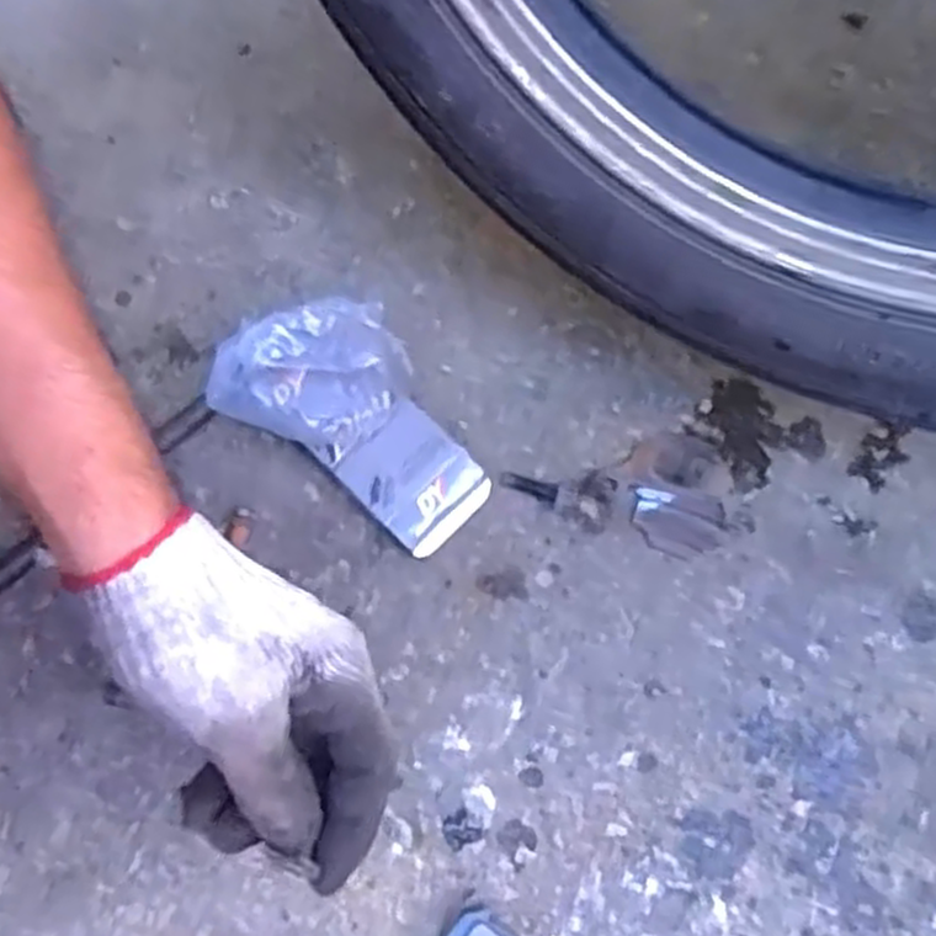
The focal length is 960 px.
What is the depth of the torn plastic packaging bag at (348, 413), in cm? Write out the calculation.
Opposite edges: (244, 324), (488, 499)
Actual size ≈ 14.9 cm
Size in the image = √((488 - 244)² + (499 - 324)²) = 300 px
Distance from the camera = focal length × actual size / size in the image = 960 × 14.9 / 300 = 47.7 cm
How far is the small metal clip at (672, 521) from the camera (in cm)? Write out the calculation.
Opposite edges: (630, 521), (725, 521)
Actual size ≈ 4.8 cm
Size in the image = 725 - 630 = 95 px
Distance from the camera = focal length × actual size / size in the image = 960 × 4.8 / 95 = 48.5 cm
